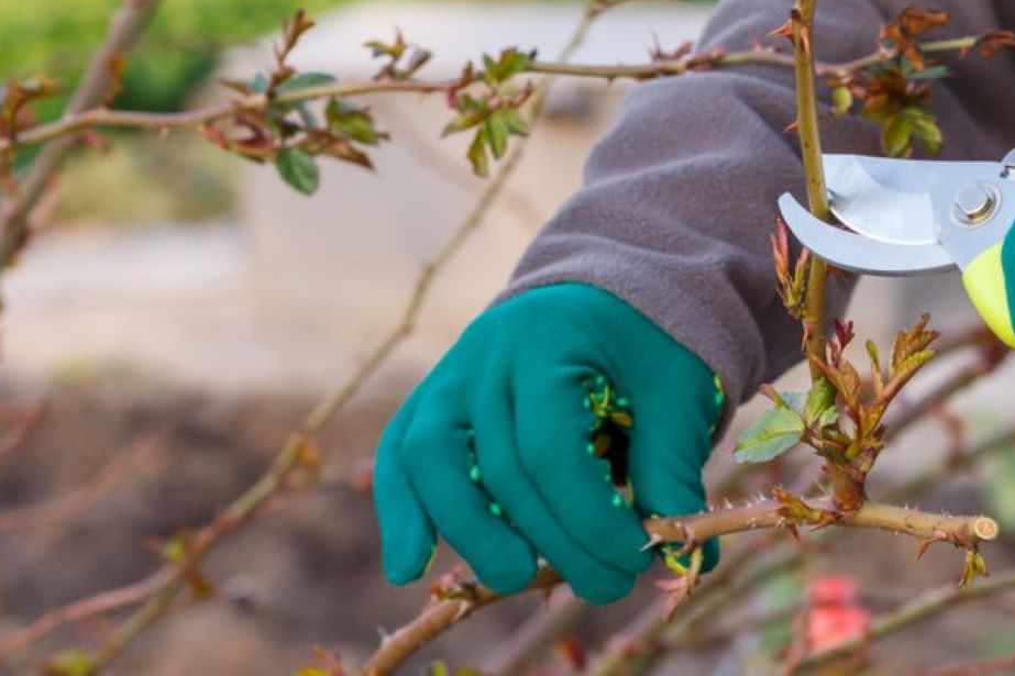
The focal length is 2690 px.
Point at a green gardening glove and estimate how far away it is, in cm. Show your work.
Position in the image: (548, 446)
Edges: (382, 529), (708, 368)
Apparent size = √((708 - 382)² + (529 - 368)²) = 364 px
Actual size ≈ 13.5 cm
Depth = focal length × actual size / apparent size = 2690 × 13.5 / 364 = 99.8 cm
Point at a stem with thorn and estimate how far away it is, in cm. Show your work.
Position in the image: (683, 534)
Edges: (367, 664), (986, 517)
Apparent size = √((986 - 367)² + (664 - 517)²) = 636 px
Actual size ≈ 21.7 cm
Depth = focal length × actual size / apparent size = 2690 × 21.7 / 636 = 91.8 cm
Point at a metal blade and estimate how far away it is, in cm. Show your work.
Position in the image: (897, 194)
Edges: (827, 196), (1001, 174)
Apparent size = √((1001 - 827)² + (196 - 174)²) = 175 px
Actual size ≈ 6.2 cm
Depth = focal length × actual size / apparent size = 2690 × 6.2 / 175 = 95.3 cm
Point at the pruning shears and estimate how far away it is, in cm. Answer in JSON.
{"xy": [972, 244], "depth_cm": 91.7}
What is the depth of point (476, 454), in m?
0.997
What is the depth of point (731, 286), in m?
1.019
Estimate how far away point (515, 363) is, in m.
0.990
